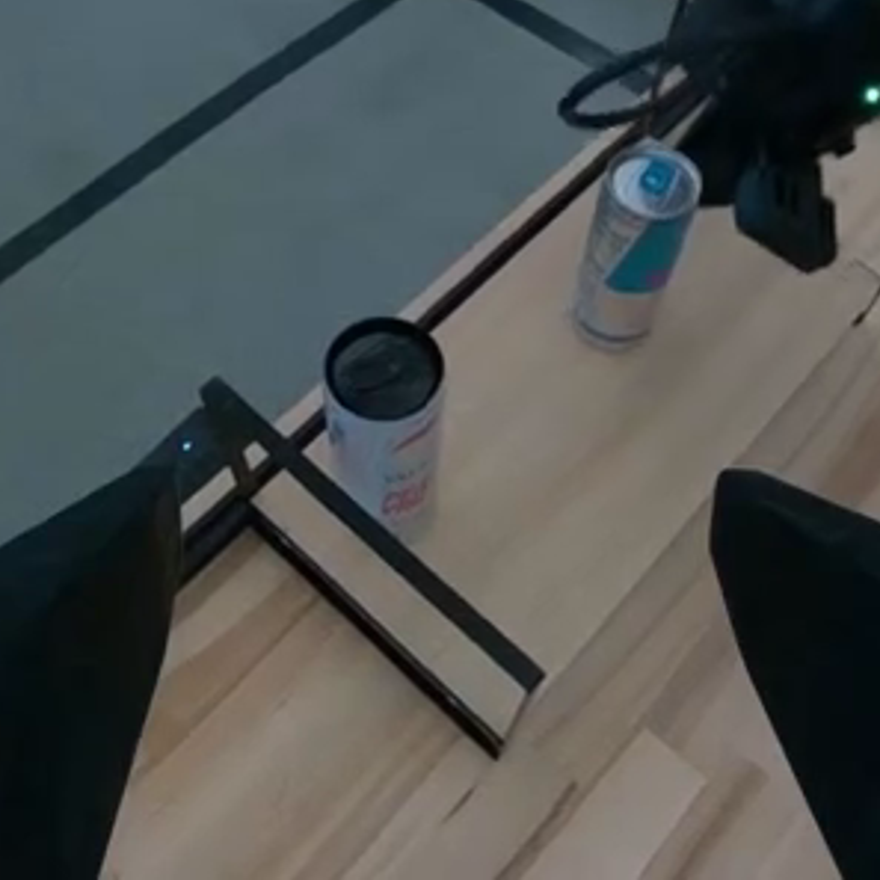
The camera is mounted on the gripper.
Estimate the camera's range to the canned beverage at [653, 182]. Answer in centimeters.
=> Somewhere near 53.4 centimeters.
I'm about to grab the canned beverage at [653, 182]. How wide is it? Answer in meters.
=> About 0.052 meters.
